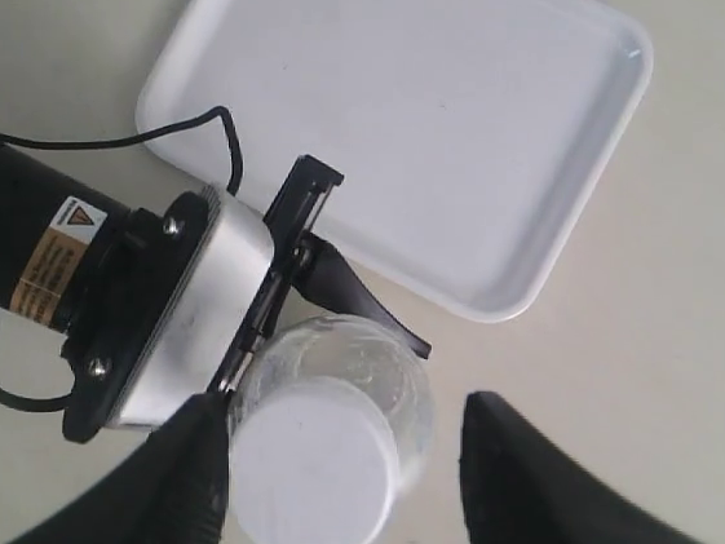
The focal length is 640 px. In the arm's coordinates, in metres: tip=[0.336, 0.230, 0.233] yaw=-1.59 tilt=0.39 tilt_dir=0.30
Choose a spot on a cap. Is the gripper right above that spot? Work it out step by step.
Cap: at (312, 469)
Spot straight below the gripper: (357, 415)
Error right in the image ~ -0.010 m
Error up in the image ~ -0.012 m
Image right, in the arm's axes = (cos(yaw), sin(yaw)) = (cos(-1.59), sin(-1.59)) = (-0.019, -1.000)
Image up, in the arm's axes = (-sin(yaw), cos(yaw)) = (1.000, -0.019)
Move = error right * image right + error up * image up = -0.010 * (-0.019, -1.000) + (-0.012) * (1.000, -0.019) = (-0.012, 0.010) m
Target = tip + move = (0.336, 0.230) + (-0.012, 0.010) = (0.324, 0.240) m
Distance to move = sqrt((-0.012)**2 + 0.010**2) = 0.016 m
Lined up (within 0.02 m)? 0.016 < 0.02, so yes
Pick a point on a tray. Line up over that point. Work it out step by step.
Tray: at (406, 122)
Spot straight below the gripper: (357, 415)
Error right in the image ~ 0.009 m
Error up in the image ~ 0.122 m
Image right, in the arm's axes = (cos(yaw), sin(yaw)) = (cos(-1.59), sin(-1.59)) = (-0.019, -1.000)
Image up, in the arm's axes = (-sin(yaw), cos(yaw)) = (1.000, -0.019)
Move = error right * image right + error up * image up = 0.009 * (-0.019, -1.000) + 0.122 * (1.000, -0.019) = (0.122, -0.011) m
Target = tip + move = (0.336, 0.230) + (0.122, -0.011) = (0.458, 0.219) m
Distance to move = sqrt(0.122**2 + (-0.011)**2) = 0.122 m
Lined up before the move (within 0.02 m)? 0.122 >= 0.02, so no
